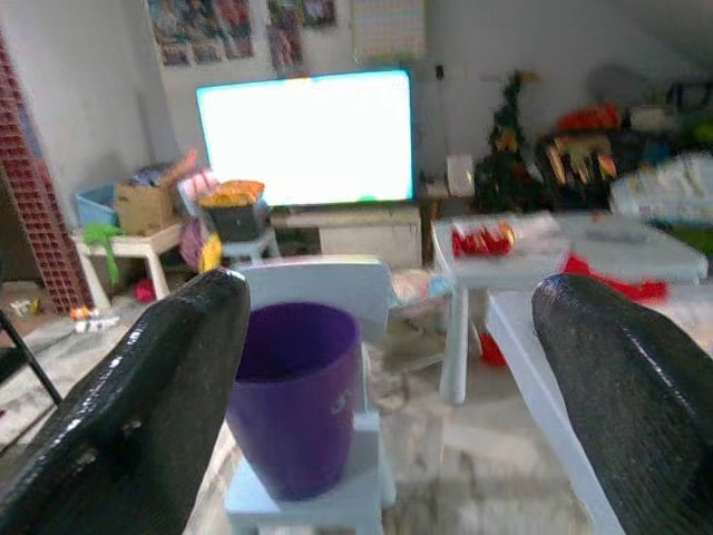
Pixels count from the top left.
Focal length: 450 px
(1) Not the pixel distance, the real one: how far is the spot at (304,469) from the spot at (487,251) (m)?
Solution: About 0.838 m apart.
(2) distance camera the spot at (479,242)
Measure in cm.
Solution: I'd say 135.6 cm.
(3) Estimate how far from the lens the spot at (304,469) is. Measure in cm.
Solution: 81.8 cm.
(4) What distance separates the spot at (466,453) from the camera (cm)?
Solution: The camera is 126.2 cm from the spot at (466,453).
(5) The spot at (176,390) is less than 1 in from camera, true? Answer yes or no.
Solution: No.
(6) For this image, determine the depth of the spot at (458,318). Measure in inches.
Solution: 52.7 in, roughly.
